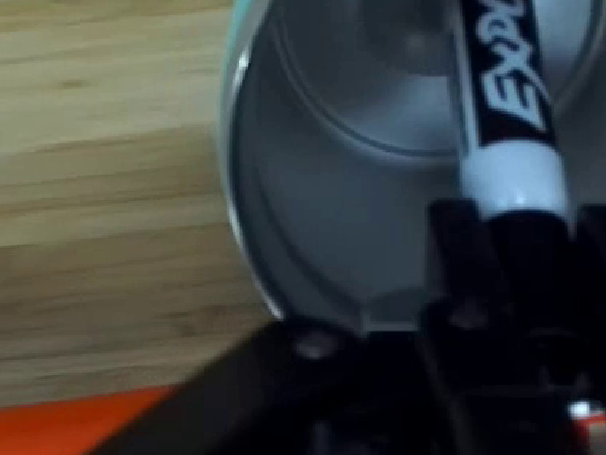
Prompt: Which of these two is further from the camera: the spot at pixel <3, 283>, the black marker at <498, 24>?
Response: spot at pixel <3, 283>

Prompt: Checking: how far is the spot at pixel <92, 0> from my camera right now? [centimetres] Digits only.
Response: 25.1

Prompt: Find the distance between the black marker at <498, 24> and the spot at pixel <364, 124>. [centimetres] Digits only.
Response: 5.4

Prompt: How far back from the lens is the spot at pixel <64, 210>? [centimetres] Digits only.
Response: 27.4

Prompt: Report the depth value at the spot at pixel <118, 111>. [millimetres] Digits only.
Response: 263

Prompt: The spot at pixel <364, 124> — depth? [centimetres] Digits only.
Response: 22.7

